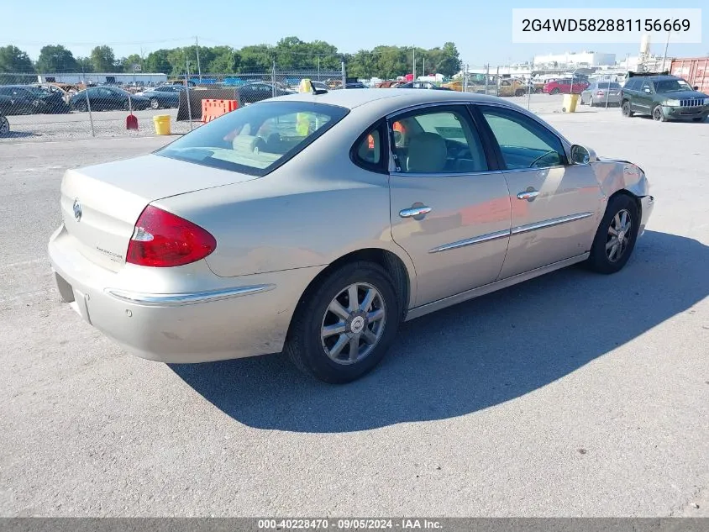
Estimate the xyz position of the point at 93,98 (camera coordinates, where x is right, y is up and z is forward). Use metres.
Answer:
(-12.94, 8.29, 29.40)

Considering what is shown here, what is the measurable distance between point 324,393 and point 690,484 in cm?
182

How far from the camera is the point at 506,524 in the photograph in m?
2.40

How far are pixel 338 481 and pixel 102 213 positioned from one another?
5.80 feet

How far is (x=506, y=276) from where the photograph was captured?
4.28m

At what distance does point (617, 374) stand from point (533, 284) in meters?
1.60

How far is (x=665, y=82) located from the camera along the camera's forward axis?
873 inches

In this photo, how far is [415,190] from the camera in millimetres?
3520

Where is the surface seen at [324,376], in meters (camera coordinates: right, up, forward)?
(-0.17, -0.62, 3.32)

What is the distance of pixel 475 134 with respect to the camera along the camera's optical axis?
4.06m

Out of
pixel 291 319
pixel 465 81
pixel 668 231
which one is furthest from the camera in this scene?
pixel 465 81

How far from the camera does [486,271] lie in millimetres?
4067

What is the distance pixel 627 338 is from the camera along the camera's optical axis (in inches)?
160

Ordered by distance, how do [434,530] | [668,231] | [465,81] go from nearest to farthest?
1. [434,530]
2. [668,231]
3. [465,81]

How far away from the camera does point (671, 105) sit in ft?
68.9

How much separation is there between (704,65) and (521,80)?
1919 centimetres

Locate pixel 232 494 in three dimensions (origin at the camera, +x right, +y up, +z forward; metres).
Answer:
(-0.53, -0.98, 2.55)

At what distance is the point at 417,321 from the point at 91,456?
2.37m

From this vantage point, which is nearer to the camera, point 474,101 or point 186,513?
point 186,513

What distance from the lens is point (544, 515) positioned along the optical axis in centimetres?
244

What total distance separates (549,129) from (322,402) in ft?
9.02

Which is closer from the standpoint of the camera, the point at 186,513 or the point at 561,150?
the point at 186,513
